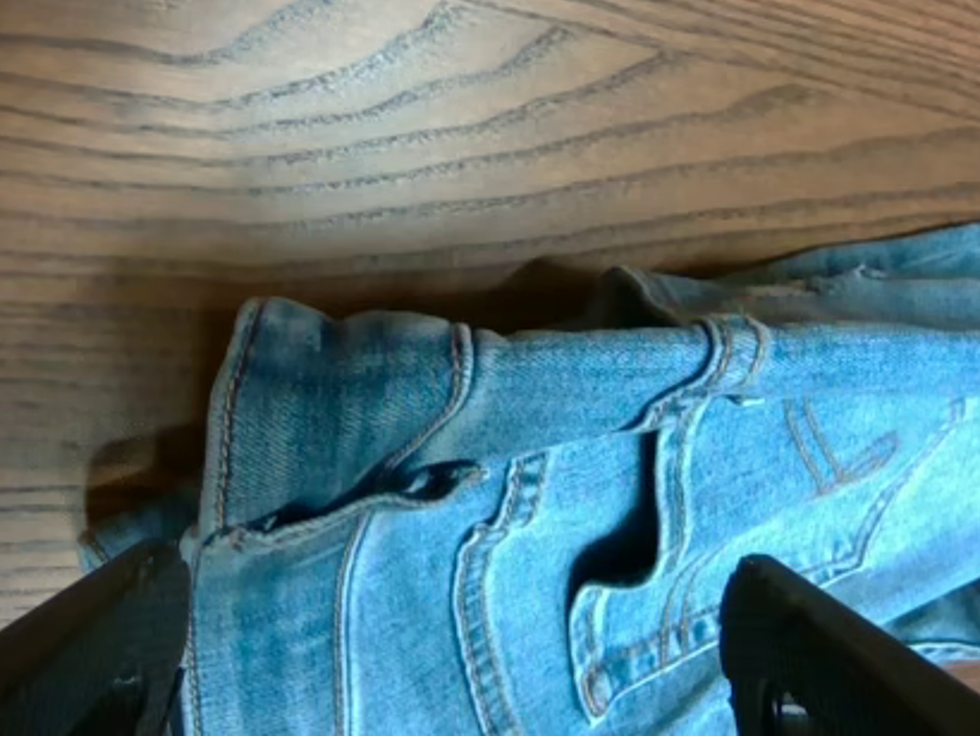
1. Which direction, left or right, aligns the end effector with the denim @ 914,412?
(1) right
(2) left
1
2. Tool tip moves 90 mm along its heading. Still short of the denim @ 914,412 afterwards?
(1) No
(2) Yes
2
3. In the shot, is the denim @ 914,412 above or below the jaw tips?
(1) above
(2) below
1
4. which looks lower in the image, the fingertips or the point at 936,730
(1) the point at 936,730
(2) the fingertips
1
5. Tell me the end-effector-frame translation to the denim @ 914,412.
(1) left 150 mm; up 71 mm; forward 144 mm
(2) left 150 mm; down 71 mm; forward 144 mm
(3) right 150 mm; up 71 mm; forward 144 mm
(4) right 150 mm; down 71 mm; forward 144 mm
4
